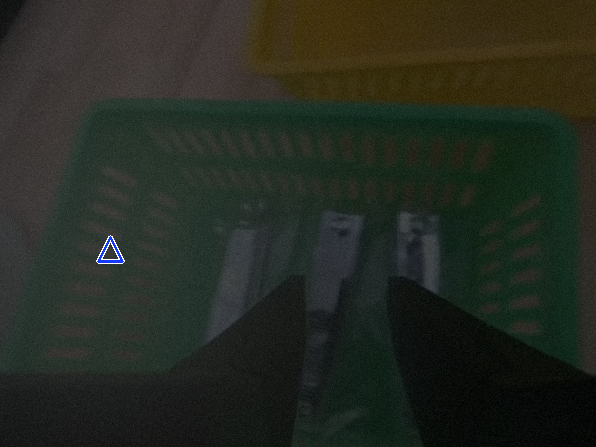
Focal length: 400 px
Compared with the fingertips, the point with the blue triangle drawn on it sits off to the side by three inches left.
